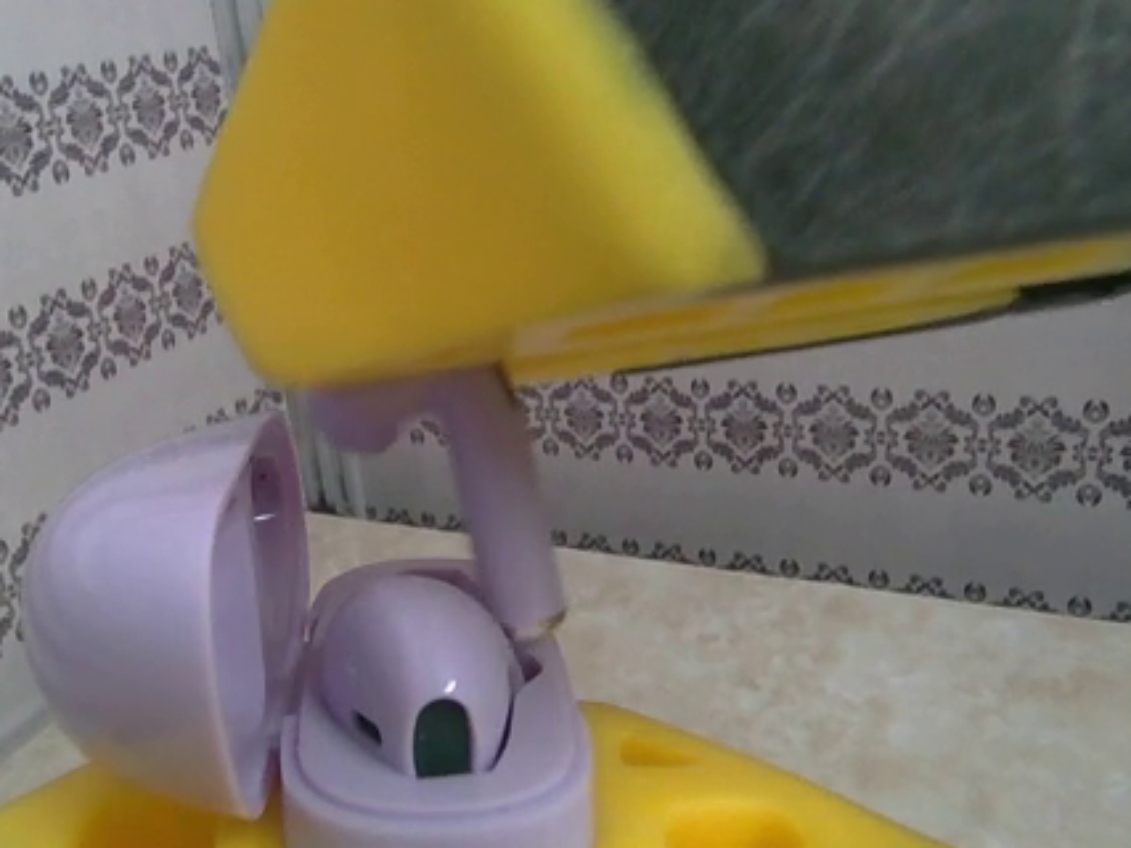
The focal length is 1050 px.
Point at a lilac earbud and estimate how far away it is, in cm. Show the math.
Pixel: (417, 671)
Opposite edges: (343, 597), (500, 754)
Apparent size = sqrt((500 - 343)**2 + (754 - 597)**2) = 222 px
True size ~ 1.4 cm
Distance = focal length * true size / apparent size = 1050 * 1.4 / 222 = 6.6 cm
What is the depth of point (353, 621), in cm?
6.7
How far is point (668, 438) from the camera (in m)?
0.76
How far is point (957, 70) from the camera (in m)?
0.05
